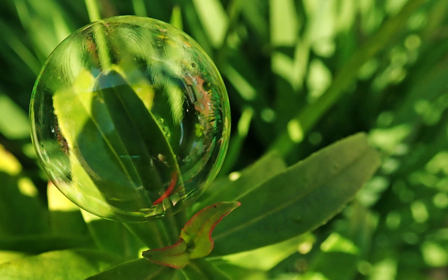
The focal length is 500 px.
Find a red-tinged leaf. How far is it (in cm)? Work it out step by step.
Position in the image: (204, 228)
Endpoints: (189, 257), (224, 202)
Size in pixels = √((224 - 189)² + (257 - 202)²) = 65 px
True size ≈ 1.4 cm
Depth = focal length × true size / size in pixels = 500 × 1.4 / 65 = 10.8 cm
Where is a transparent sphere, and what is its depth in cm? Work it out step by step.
Position in the image: (130, 118)
Endpoints: (94, 23), (164, 213)
Size in pixels = √((164 - 94)² + (213 - 23)²) = 202 px
True size ≈ 3.9 cm
Depth = focal length × true size / size in pixels = 500 × 3.9 / 202 = 9.7 cm
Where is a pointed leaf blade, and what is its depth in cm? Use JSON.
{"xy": [169, 255], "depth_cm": 10.3}
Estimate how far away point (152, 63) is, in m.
0.094
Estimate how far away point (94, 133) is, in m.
0.092
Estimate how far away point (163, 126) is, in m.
0.096
